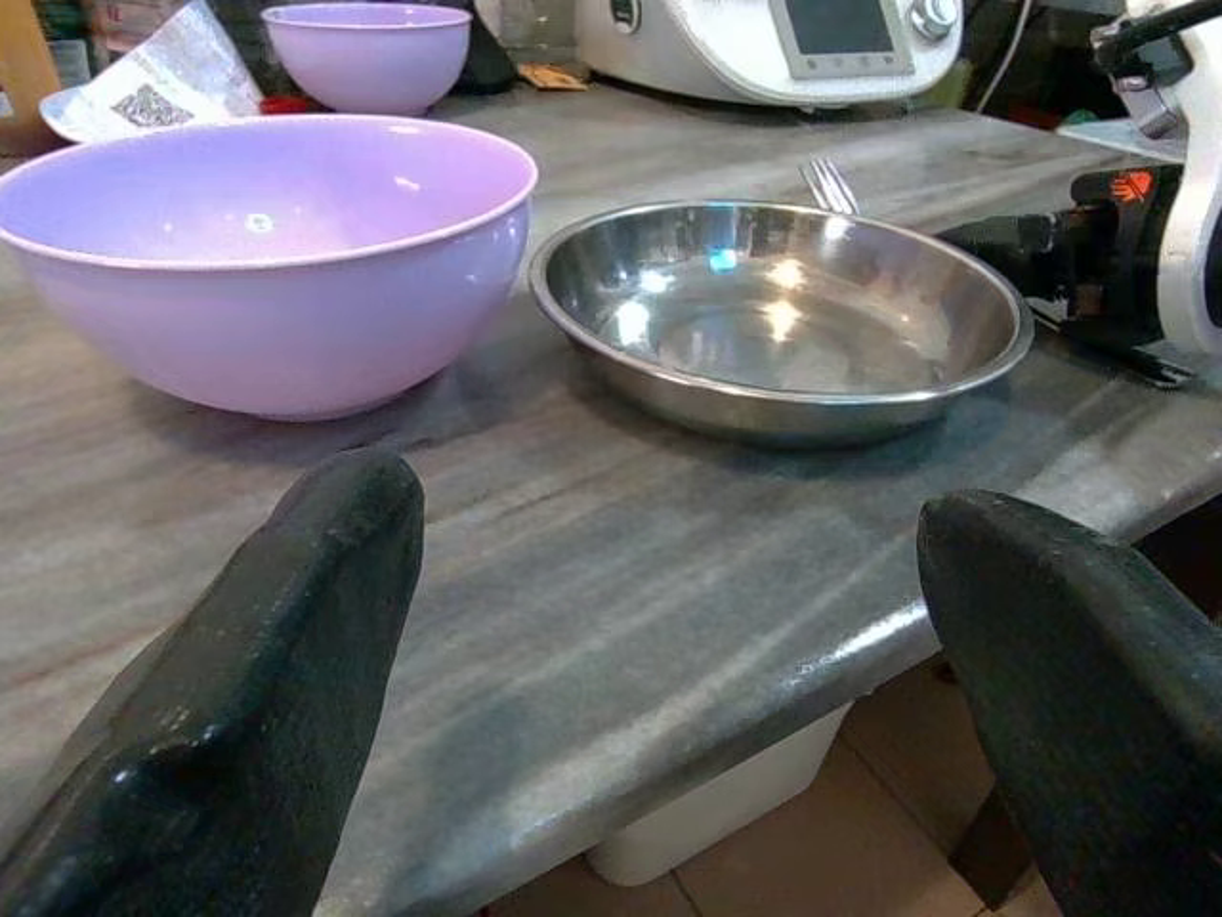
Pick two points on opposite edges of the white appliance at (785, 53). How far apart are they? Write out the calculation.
True size ≈ 31.4 cm
Endpoints: (579, 53), (955, 53)
Size in the image = 955 - 579 = 376 px
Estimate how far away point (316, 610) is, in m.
0.067
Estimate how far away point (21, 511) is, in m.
0.193
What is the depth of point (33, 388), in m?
0.241
